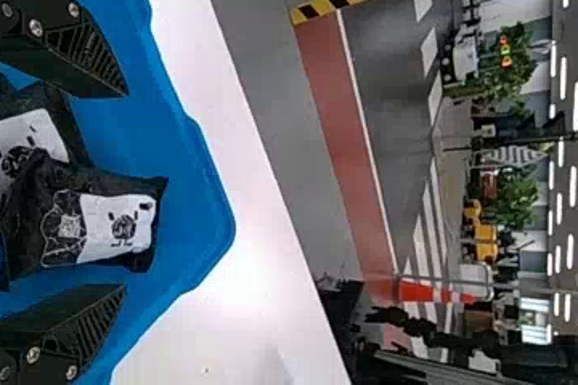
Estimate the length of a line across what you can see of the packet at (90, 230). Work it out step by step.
True size ≈ 11.3 cm
Endpoints: (2, 215), (154, 241)
Apparent size = √((154 − 2)² + (241 − 215)²) = 154 px
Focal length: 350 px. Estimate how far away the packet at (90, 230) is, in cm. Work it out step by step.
Distance from the camera = focal length × true size ÷ apparent size = 350 × 11.3 ÷ 154 = 25.7 cm
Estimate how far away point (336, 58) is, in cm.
293.0
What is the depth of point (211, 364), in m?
0.40
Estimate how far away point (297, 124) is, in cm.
220.8
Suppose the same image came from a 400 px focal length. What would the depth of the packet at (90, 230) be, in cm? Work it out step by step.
Distance from the camera = focal length × true size ÷ apparent size = 400 × 11.3 ÷ 154 = 29.4 cm
